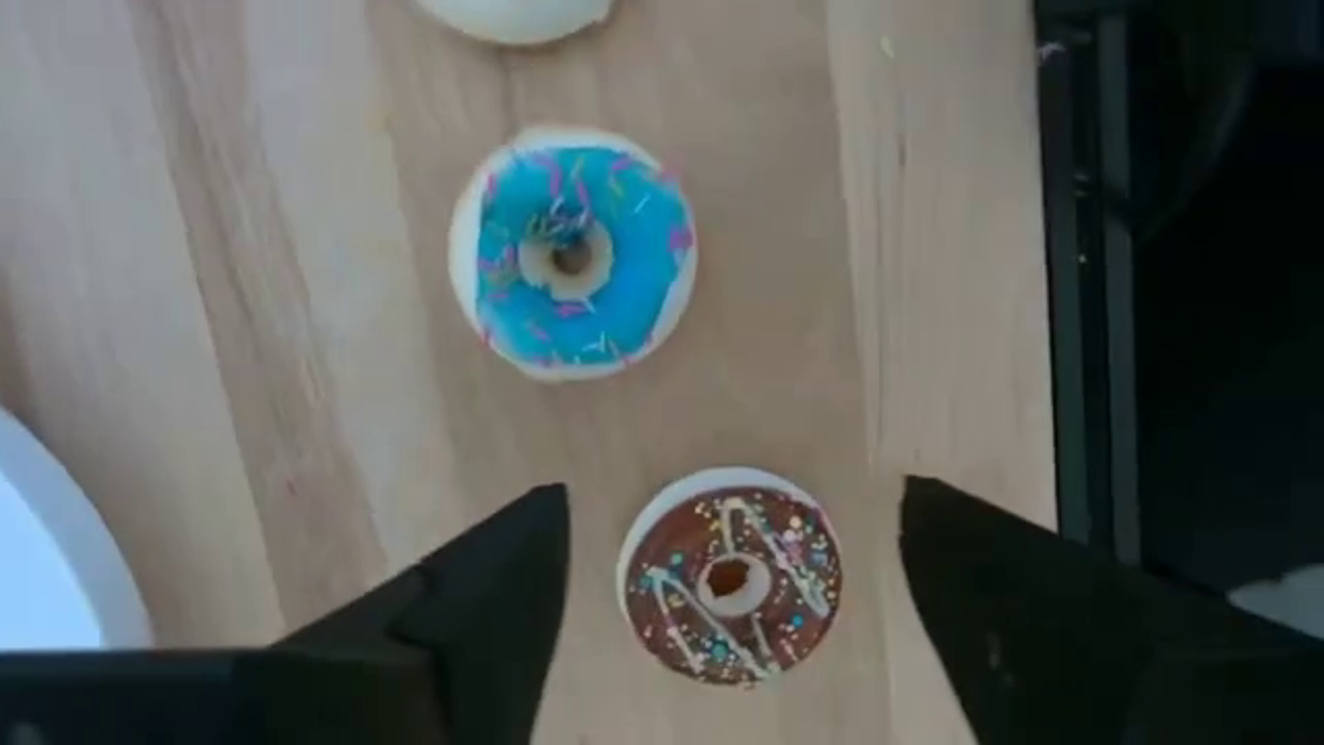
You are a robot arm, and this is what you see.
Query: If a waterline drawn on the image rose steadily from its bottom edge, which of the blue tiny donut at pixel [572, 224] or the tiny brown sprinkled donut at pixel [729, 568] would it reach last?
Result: the blue tiny donut
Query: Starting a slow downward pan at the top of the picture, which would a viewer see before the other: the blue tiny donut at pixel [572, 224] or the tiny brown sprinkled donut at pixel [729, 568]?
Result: the blue tiny donut
